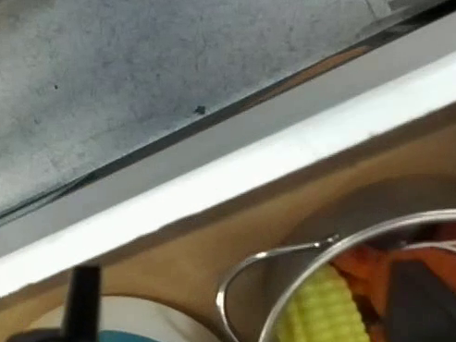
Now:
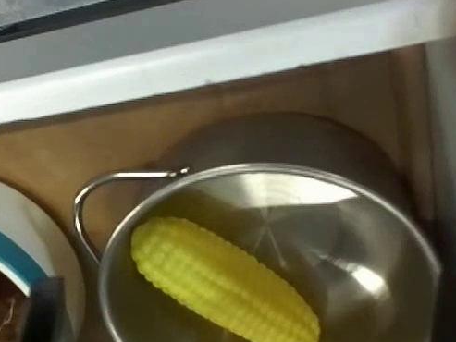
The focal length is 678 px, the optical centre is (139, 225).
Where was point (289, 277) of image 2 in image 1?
out of view
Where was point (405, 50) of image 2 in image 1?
out of view
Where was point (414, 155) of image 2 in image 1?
out of view
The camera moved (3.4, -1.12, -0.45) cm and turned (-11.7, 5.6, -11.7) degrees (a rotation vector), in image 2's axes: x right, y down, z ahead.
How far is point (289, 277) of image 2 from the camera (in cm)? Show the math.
Same point in image 1: out of view, so can't triangulate
Depth by eye ≈ 28.2 cm
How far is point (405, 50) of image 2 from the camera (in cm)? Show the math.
Same point in image 1: out of view, so can't triangulate
Depth by eye ≈ 23.5 cm
